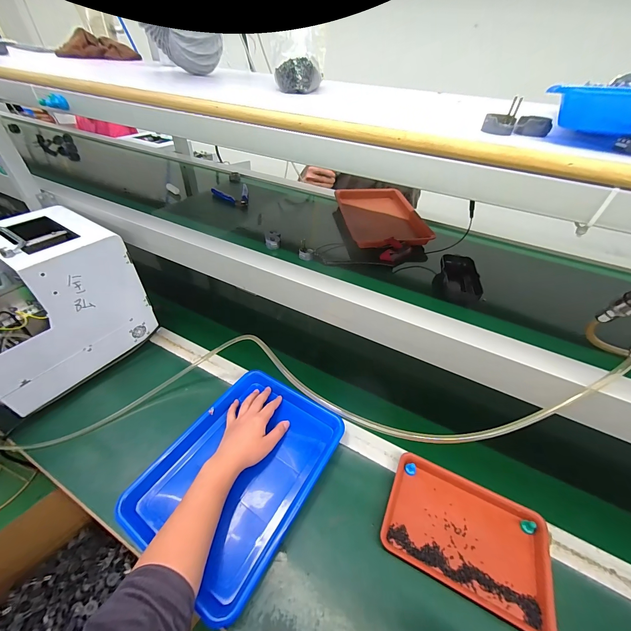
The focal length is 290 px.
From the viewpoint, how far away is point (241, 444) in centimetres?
50.3

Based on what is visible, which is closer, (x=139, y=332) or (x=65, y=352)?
(x=65, y=352)

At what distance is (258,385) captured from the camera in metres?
0.647

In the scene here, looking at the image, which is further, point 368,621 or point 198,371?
point 198,371

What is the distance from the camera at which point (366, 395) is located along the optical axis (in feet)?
2.142

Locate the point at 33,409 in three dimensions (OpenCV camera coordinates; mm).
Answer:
(-551, 183, 565)

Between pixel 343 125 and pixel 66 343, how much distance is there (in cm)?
64.3

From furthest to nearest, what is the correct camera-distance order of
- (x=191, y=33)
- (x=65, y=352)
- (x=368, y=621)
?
(x=65, y=352) > (x=191, y=33) > (x=368, y=621)

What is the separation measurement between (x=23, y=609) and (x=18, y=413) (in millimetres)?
622

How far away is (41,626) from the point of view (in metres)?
0.738

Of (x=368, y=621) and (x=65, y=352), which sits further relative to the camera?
(x=65, y=352)

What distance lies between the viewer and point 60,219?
0.592m

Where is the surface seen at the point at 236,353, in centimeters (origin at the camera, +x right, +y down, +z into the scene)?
(-18.2, 8.8, 66.8)

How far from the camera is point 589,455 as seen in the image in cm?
78.3

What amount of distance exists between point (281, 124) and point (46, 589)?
1236 mm

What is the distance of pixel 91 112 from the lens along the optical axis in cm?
47.7

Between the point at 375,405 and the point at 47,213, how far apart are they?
800mm

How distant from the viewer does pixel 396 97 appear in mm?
495

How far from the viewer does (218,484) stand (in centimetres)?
45.6

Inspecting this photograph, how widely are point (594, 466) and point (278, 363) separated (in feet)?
3.076

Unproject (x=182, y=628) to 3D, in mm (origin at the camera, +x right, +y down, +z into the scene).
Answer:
(-152, 357, 330)

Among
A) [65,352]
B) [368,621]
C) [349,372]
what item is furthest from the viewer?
[349,372]

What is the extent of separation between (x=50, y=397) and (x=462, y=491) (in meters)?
0.807
